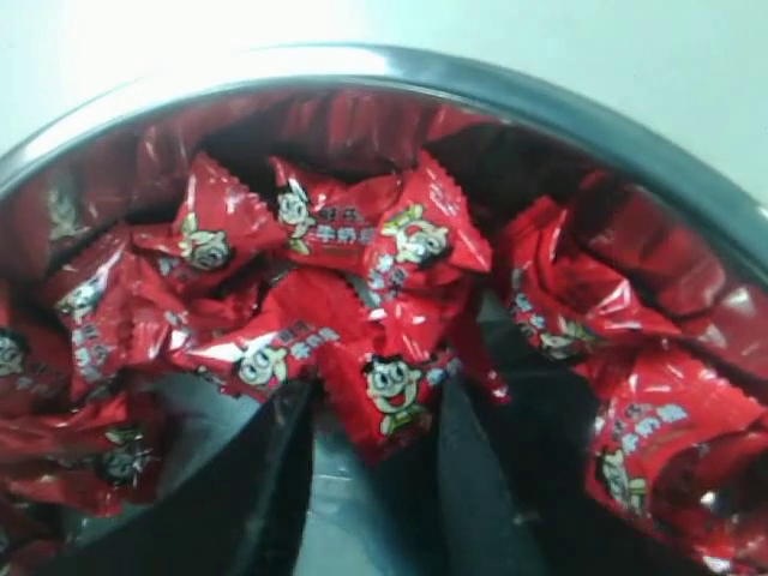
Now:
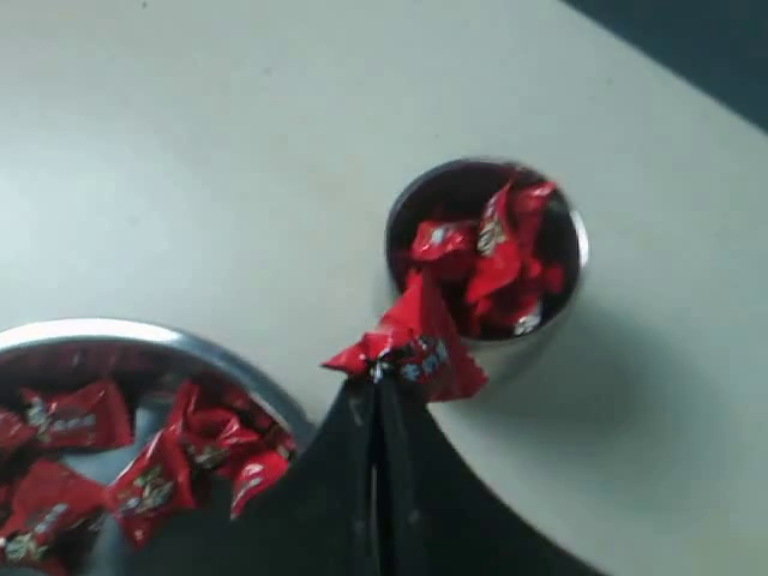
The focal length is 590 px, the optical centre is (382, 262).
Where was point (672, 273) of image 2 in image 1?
out of view
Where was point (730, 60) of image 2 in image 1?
out of view
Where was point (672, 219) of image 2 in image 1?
out of view
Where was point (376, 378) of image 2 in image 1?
on the gripper
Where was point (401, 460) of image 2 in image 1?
on the gripper
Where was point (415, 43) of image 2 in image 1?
out of view
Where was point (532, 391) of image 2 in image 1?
out of view
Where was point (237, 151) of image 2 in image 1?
out of view
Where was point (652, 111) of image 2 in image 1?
out of view
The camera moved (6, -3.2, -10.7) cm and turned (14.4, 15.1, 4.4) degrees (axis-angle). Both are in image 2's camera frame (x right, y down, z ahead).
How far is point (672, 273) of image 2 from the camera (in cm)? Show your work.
Match in image 1: out of view, so can't triangulate
Estimated depth ≈ 26.7 cm
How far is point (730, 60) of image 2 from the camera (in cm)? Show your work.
Match in image 1: out of view, so can't triangulate
Estimated depth ≈ 31.4 cm
